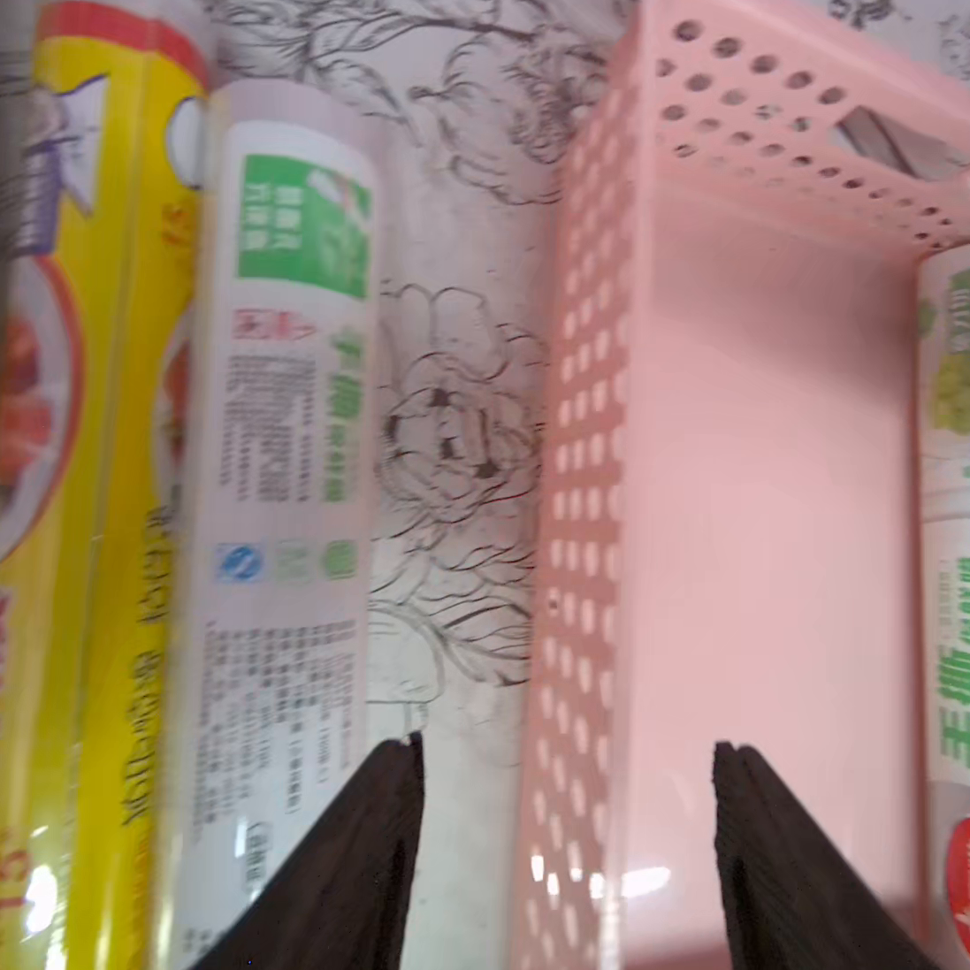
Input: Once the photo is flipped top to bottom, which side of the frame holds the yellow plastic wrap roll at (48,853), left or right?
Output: Left.
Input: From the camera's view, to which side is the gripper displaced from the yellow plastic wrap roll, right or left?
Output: Right.
